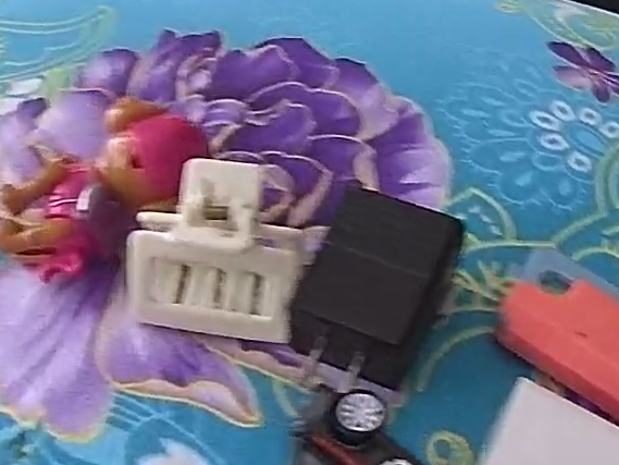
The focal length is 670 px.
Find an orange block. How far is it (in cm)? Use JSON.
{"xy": [594, 353], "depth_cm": 18.0}
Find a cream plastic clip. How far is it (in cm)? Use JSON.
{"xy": [213, 249], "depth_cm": 19.3}
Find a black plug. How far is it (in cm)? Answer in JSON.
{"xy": [382, 282], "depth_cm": 19.1}
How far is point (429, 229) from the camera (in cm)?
19.8
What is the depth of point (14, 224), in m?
0.22
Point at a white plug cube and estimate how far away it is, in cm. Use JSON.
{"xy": [556, 462], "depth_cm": 15.5}
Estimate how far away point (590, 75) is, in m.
0.28
